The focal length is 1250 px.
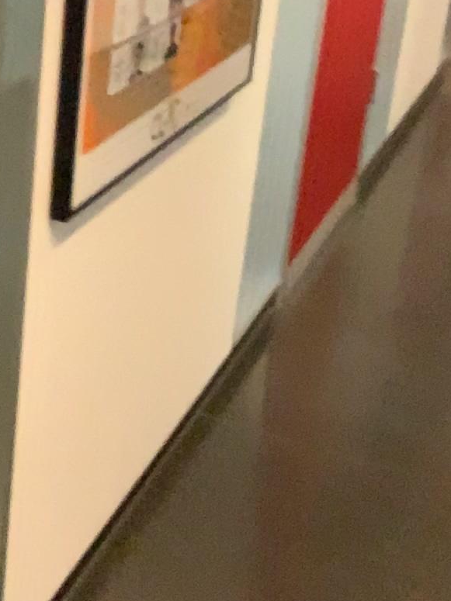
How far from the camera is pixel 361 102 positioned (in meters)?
4.27

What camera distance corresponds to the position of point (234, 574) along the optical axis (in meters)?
2.48

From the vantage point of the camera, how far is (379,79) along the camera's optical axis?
463 cm

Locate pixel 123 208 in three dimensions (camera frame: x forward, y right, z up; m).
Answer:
(2.10, -0.17, 0.16)

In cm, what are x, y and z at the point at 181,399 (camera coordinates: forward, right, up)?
(285, -10, -22)

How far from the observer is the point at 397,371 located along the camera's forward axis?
10.9ft

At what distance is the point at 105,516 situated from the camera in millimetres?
2508

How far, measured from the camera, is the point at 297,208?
372cm

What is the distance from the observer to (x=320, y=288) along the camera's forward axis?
12.4 feet

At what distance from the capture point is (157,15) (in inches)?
78.0

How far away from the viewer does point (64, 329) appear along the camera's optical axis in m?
1.99
